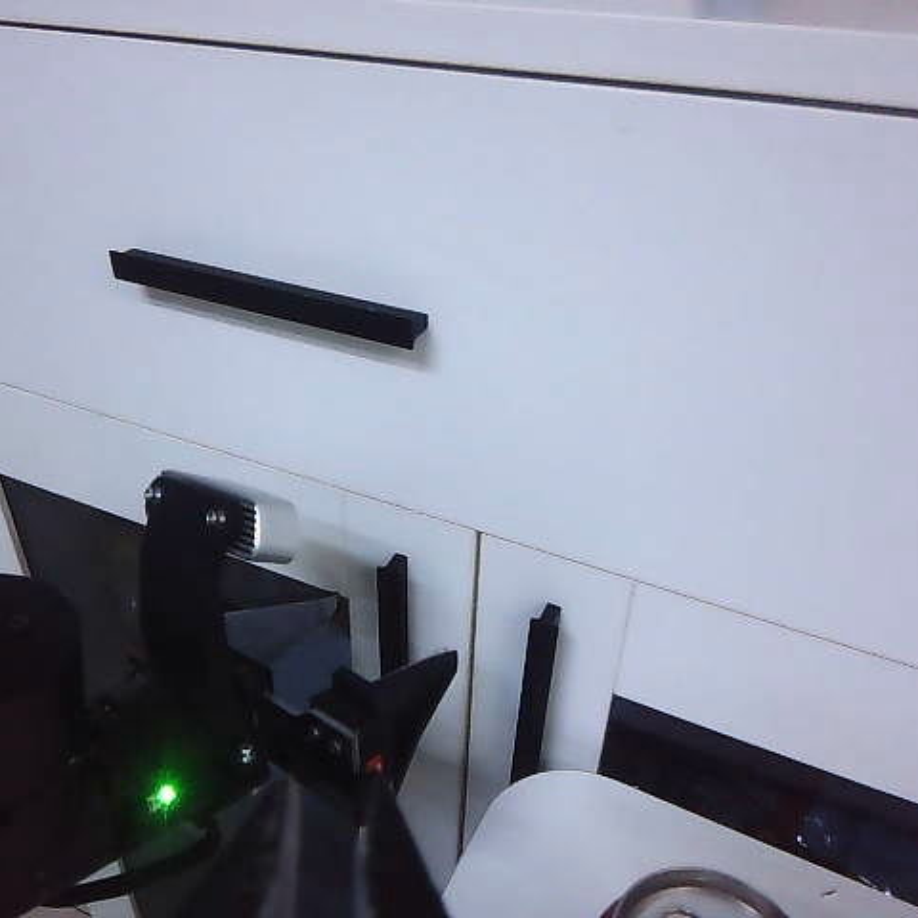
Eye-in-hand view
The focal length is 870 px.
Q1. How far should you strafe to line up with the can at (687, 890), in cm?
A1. right: 12.6cm

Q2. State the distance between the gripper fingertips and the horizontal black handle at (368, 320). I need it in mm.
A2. ~260mm

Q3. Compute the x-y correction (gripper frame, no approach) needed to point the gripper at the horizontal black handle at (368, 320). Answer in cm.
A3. left: 1.2cm and down: 5.0cm

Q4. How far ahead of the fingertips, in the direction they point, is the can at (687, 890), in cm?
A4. ~16.4cm

